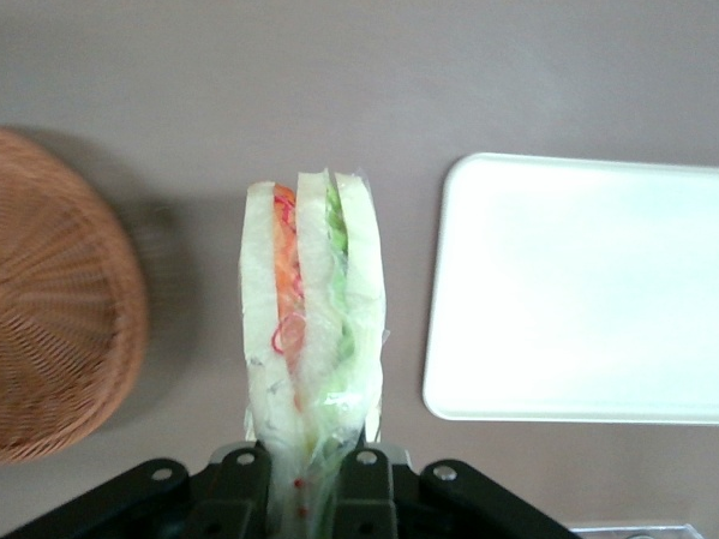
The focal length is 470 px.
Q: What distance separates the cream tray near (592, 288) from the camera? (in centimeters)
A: About 45.4 centimeters.
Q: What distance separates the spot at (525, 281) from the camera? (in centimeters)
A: About 44.8 centimeters.
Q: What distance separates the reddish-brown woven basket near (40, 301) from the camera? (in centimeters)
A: About 41.3 centimeters.
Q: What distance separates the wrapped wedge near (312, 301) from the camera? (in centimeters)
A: About 13.0 centimeters.
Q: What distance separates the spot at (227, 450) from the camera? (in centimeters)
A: About 12.0 centimeters.
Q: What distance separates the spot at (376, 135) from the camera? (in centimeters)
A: About 40.9 centimeters.
